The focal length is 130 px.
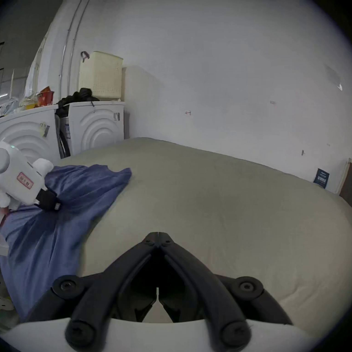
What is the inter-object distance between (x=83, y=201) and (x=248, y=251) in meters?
0.417

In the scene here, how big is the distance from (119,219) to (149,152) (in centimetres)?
54.2

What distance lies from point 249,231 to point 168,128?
102.0 centimetres

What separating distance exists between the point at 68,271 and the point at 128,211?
197 mm

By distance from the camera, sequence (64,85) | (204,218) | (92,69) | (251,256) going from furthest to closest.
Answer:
(64,85) > (92,69) > (204,218) > (251,256)

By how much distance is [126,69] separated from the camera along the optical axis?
3.284 ft

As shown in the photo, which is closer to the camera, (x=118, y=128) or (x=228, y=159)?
(x=228, y=159)

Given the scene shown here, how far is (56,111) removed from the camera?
548 millimetres

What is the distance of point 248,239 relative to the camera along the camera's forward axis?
0.244 metres

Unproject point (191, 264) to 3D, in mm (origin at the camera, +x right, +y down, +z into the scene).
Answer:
(10, 51, 64)

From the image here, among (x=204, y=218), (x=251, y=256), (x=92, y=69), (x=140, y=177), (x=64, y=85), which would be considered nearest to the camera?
(x=251, y=256)

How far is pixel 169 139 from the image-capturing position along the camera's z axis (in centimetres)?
113.3

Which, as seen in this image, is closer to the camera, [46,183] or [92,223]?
[92,223]

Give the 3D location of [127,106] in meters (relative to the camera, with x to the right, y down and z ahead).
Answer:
(-0.486, -0.738, 1.171)

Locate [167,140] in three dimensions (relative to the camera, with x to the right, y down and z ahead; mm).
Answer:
(-71, -317, 1144)

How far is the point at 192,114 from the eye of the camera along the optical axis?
968 mm

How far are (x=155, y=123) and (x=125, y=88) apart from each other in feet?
1.795

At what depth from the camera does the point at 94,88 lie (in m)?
0.764

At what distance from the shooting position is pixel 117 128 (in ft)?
3.466

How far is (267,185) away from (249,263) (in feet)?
1.441

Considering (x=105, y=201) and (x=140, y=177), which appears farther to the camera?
(x=140, y=177)

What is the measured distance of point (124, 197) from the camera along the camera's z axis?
0.339 meters

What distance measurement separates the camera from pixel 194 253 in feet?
0.698
